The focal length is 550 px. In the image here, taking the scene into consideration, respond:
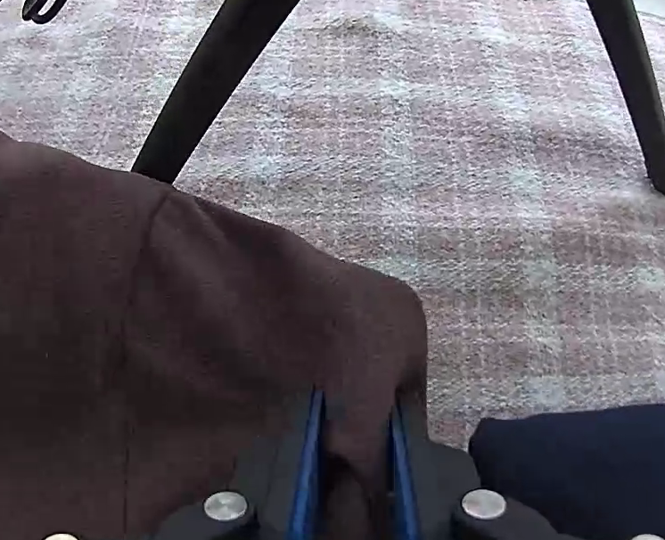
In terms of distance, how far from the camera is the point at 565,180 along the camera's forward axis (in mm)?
210

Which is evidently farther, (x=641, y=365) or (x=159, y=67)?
(x=159, y=67)

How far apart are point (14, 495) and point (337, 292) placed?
11.2 cm

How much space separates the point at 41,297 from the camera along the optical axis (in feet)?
0.47

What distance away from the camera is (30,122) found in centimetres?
21.3

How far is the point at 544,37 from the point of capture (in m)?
0.24

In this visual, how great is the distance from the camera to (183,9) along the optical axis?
0.796 ft

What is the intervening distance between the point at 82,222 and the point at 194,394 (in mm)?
61

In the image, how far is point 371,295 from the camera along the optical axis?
5.39 inches

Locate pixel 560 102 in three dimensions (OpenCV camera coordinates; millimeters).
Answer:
(103, -76, 227)

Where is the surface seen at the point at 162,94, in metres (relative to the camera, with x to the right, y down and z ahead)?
(-0.073, -0.075, 0.219)

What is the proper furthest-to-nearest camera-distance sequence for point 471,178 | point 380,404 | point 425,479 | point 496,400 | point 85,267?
1. point 471,178
2. point 496,400
3. point 85,267
4. point 380,404
5. point 425,479

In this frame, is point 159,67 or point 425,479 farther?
point 159,67

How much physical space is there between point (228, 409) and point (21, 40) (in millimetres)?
229

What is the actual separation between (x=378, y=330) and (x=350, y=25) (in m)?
0.17

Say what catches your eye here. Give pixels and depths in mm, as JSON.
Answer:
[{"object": "black tripod", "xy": [264, 4], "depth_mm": 138}]

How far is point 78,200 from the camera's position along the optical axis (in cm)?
15.3

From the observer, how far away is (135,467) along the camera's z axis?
0.13 metres
